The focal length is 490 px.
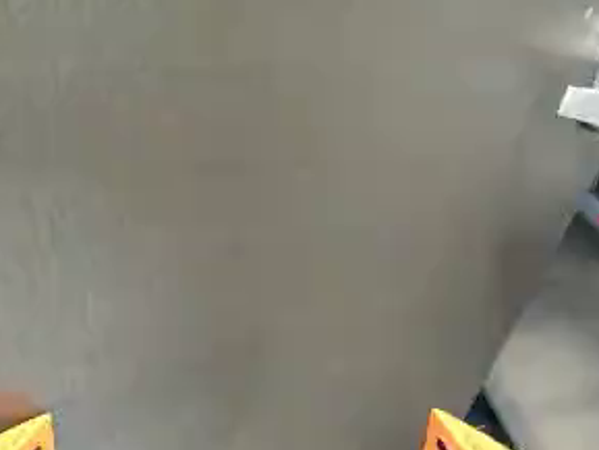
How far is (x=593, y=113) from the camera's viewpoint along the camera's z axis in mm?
337

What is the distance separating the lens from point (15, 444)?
0.14 m

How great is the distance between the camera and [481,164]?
0.31 meters

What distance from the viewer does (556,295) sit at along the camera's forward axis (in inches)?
53.78

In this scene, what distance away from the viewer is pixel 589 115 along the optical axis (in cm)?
34.0

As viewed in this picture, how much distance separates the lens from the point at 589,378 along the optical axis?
1.21 metres

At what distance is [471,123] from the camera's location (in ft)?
0.92

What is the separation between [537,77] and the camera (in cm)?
31.1
